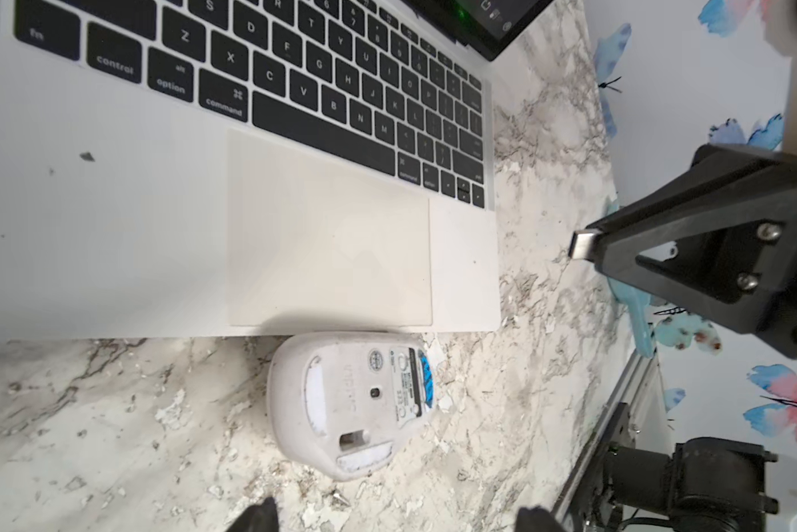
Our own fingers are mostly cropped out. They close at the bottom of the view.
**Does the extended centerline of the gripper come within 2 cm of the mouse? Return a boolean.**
False

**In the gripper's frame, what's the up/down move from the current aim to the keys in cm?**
11 up

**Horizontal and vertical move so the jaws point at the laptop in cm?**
12 left, then 6 up

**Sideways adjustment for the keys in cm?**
7 left

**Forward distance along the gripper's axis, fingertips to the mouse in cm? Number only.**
8

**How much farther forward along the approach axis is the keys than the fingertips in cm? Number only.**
16

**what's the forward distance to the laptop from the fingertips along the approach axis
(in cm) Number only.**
8

